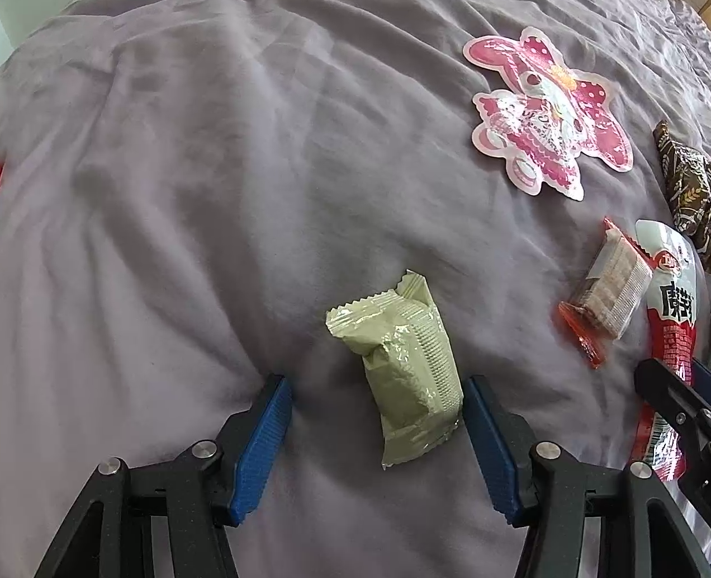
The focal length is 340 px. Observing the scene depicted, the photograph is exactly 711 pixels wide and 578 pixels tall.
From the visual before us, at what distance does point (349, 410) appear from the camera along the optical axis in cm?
10.1

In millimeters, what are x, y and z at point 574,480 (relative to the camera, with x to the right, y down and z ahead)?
(49, 44, 57)

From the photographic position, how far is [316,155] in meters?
0.113

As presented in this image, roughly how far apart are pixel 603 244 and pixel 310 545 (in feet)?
0.540

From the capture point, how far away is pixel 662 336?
0.116 m

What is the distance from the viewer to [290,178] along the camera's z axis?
0.110 metres

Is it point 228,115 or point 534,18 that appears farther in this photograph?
point 534,18

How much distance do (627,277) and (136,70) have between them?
258 millimetres

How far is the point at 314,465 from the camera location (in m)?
0.096

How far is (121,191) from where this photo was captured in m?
0.106

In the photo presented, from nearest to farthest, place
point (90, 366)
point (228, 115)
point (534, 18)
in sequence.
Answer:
1. point (90, 366)
2. point (228, 115)
3. point (534, 18)

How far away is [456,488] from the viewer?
0.099m

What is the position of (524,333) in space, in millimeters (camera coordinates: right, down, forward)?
(60, 16, 112)

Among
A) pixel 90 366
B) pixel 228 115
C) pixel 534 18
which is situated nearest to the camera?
pixel 90 366

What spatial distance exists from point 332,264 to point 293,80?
0.082 meters

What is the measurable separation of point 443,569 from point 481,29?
0.253m

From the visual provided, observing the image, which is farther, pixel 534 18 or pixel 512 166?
pixel 534 18

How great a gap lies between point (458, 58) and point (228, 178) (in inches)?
4.84

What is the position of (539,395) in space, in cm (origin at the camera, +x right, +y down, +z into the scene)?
(6.6, 3.9, 10.8)

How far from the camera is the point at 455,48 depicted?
5.36 inches

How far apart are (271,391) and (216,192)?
0.220 feet

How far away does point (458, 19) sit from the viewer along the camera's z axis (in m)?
0.139

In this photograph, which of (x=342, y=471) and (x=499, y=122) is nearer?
(x=342, y=471)
